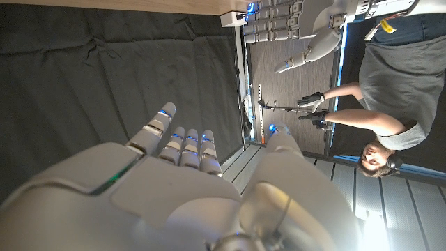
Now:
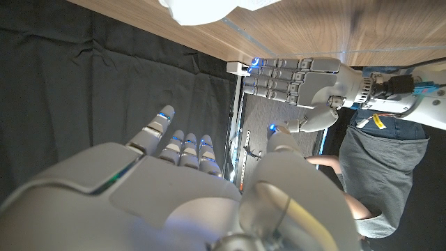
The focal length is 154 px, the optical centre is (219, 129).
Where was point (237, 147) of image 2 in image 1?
[251, 105]
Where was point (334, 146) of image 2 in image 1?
[354, 71]
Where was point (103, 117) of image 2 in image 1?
[126, 106]
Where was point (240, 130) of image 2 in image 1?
[251, 86]
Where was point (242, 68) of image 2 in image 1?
[237, 17]
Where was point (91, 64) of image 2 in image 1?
[100, 61]
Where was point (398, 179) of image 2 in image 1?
[427, 84]
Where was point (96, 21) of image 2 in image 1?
[90, 18]
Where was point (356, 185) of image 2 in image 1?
[382, 103]
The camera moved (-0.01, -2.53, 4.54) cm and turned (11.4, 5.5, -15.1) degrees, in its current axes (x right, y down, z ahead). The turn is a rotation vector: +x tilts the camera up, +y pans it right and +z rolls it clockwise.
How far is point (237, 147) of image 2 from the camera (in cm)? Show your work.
In image 1: (251, 105)
Lens distortion: small
Without the rotation = (251, 105) rotated by (-11.4, -5.5, 15.1) degrees = (237, 143)
Shift in y = 143 - 147 = -4 px, too small to triangulate
Depth by eye: about 206.3 cm
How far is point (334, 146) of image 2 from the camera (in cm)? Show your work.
In image 1: (354, 71)
Lens distortion: small
Without the rotation = (354, 71) rotated by (-11.4, -5.5, 15.1) degrees = (332, 137)
Shift in y = 137 - 146 = -9 px, too small to triangulate
Depth by eye: about 142.0 cm
